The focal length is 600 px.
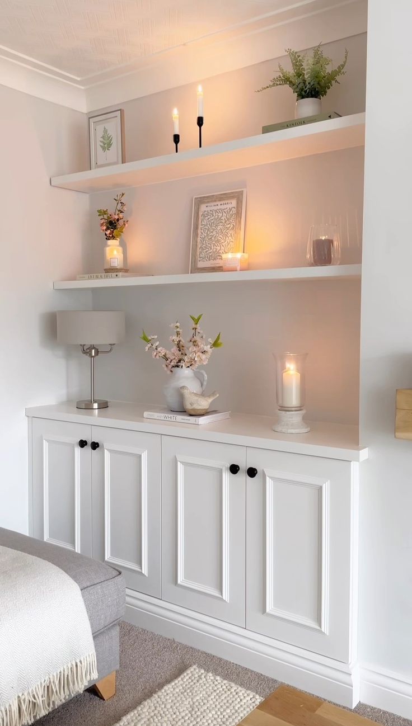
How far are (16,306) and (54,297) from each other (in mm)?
237

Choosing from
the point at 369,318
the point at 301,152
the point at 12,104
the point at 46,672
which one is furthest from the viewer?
the point at 12,104

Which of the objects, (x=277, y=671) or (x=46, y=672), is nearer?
(x=46, y=672)

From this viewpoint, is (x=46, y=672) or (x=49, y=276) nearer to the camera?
(x=46, y=672)

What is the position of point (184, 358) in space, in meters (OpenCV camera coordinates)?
(-0.09, -0.02, 2.56)

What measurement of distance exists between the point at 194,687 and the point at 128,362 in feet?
5.17

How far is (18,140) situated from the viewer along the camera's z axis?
287cm

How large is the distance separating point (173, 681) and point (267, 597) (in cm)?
44

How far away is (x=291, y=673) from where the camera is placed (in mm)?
2090

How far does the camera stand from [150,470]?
2488mm

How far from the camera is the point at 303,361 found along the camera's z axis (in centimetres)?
227

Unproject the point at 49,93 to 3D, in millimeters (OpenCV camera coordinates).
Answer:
(-781, -1346, 2986)

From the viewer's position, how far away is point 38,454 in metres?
2.92

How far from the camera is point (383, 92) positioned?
6.25 ft

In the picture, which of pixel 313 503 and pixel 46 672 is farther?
pixel 313 503

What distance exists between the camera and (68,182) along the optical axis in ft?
9.73

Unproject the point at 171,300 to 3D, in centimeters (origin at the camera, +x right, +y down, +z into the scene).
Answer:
(-17, -31, 291)

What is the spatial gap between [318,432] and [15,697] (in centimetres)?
129

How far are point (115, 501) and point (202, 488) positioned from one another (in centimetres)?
50

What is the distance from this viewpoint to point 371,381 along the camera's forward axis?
199 cm

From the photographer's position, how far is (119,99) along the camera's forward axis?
3.02 m

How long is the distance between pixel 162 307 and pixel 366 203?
1265mm

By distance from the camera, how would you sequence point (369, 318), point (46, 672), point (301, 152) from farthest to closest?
point (301, 152) → point (369, 318) → point (46, 672)
